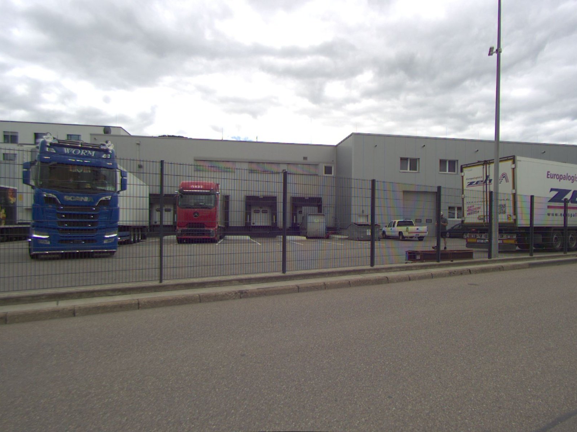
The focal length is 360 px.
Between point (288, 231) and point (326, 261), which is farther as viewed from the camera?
point (288, 231)

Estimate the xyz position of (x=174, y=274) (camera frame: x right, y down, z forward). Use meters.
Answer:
(-2.41, 1.19, 7.52)

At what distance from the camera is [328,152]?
4051 centimetres

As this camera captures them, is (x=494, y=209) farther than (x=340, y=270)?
Yes

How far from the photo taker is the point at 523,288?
7.53 meters

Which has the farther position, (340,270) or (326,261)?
(326,261)

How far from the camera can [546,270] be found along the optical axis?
9.93 m

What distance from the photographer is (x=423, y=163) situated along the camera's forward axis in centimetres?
3582

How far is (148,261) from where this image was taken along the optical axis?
9.81 metres

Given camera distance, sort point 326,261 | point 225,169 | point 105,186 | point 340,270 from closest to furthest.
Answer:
point 340,270, point 326,261, point 105,186, point 225,169

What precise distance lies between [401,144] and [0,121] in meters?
67.7

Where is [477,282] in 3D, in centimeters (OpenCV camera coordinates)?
(440, 149, 819)

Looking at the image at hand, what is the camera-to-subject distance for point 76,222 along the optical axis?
11.5 m

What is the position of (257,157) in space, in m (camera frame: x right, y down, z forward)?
(-3.42, -6.21, 39.32)

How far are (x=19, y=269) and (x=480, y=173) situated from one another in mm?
17096

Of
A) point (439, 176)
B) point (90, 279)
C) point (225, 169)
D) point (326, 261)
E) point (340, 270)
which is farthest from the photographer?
point (225, 169)

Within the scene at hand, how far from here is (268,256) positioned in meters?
11.6

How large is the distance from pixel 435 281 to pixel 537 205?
10.9 m

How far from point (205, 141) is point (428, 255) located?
32.3 meters

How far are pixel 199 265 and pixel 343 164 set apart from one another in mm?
29547

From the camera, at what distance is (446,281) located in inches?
320

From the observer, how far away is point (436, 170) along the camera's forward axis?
36.0m

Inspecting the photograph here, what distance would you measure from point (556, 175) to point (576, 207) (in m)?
2.47
